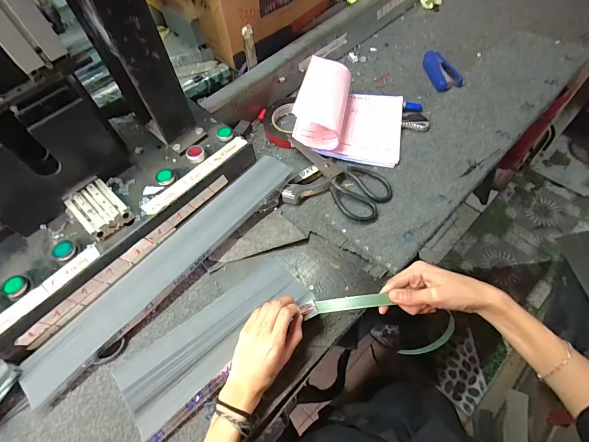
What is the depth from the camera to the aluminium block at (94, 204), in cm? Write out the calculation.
Edges: (76, 185), (117, 232)
Actual span across the view ≈ 9.2 cm
Apparent span = √((117 − 76)² + (232 − 185)²) = 62 px
Focal length ≈ 320 px
Depth = focal length × actual span ÷ apparent span = 320 × 9.2 ÷ 62 = 47.5 cm
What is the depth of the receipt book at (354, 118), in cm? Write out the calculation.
Edges: (292, 106), (400, 136)
Actual span across the view ≈ 20.9 cm
Apparent span = √((400 − 292)² + (136 − 106)²) = 112 px
Depth = focal length × actual span ÷ apparent span = 320 × 20.9 ÷ 112 = 59.7 cm
